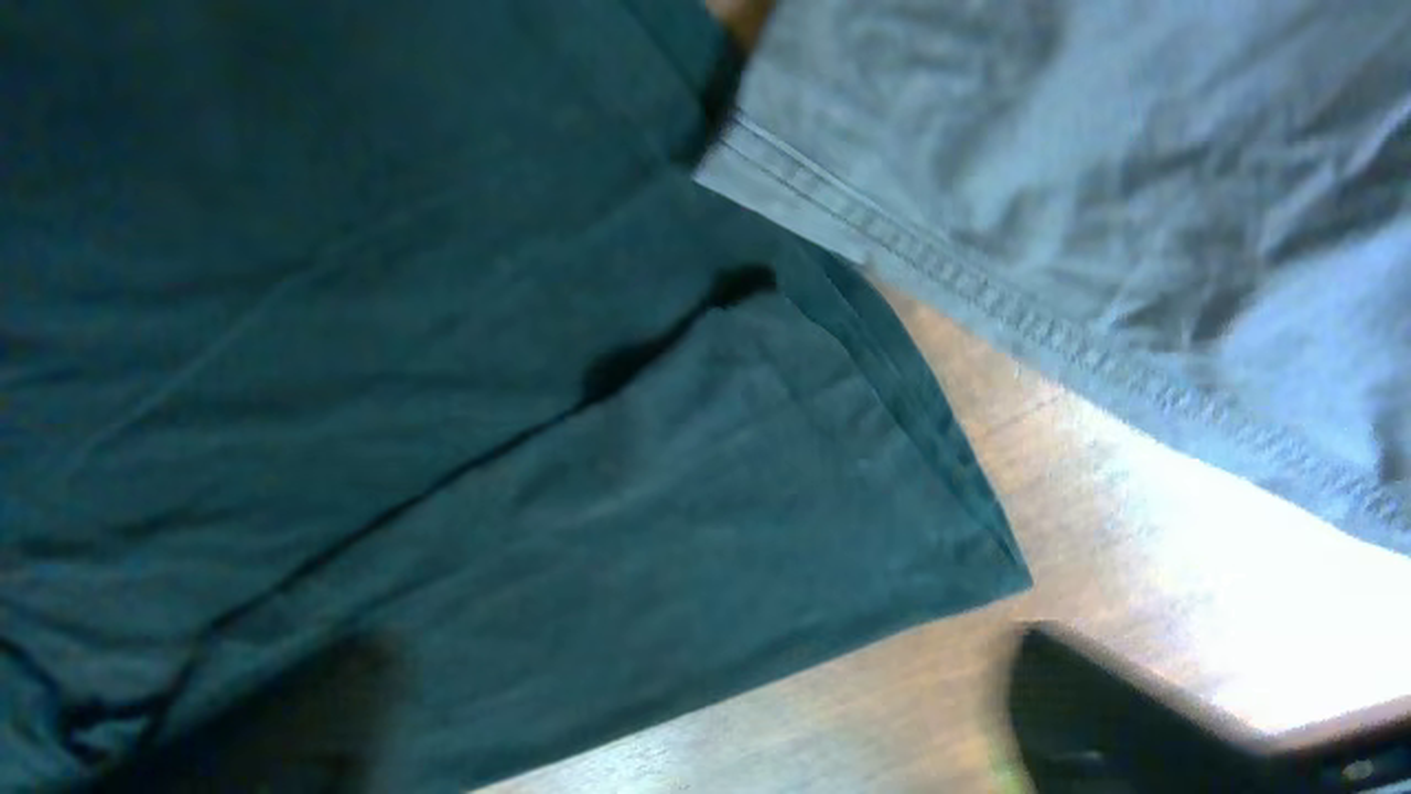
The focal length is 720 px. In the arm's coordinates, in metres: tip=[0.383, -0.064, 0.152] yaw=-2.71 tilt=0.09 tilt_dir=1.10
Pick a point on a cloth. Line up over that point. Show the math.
Cloth: pixel (472, 417)
Spot straight below the gripper: (735, 278)
Offset right in the picture ≈ -0.096 m
Offset up in the picture ≈ -0.056 m
Picture right, in the arm's axes = (cos(yaw), sin(yaw)) = (cos(-2.71), sin(-2.71)) = (-0.908, -0.418)
Picture up, in the arm's axes = (-sin(yaw), cos(yaw)) = (0.418, -0.908)
Move = offset right × picture right + offset up × picture up = -0.096 × (-0.908, -0.418) + (-0.056) × (0.418, -0.908) = (0.064, 0.091) m
Target = tip + move = (0.383, -0.064) + (0.064, 0.091) = (0.447, 0.027) m
Length of the move = √(0.064² + 0.091²) = 0.111 m
Already lined up (within 0.02 m)? 0.111 ≥ 0.02, so no
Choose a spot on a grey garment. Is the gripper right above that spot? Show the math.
Grey garment: pixel (1110, 168)
Spot straight below the gripper: (735, 278)
Offset right in the picture ≈ 0.103 m
Offset up in the picture ≈ 0.039 m
Picture right, in the arm's axes = (cos(yaw), sin(yaw)) = (cos(-2.71), sin(-2.71)) = (-0.908, -0.418)
Picture up, in the arm's axes = (-sin(yaw), cos(yaw)) = (0.418, -0.908)
Move = offset right × picture right + offset up × picture up = 0.103 × (-0.908, -0.418) + 0.039 × (0.418, -0.908) = (-0.077, -0.078) m
Target = tip + move = (0.383, -0.064) + (-0.077, -0.078) = (0.306, -0.142) m
Length of the move = √((-0.077)² + (-0.078)²) = 0.110 m
Lined up (within 0.02 m)? 0.110 ≥ 0.02, so no
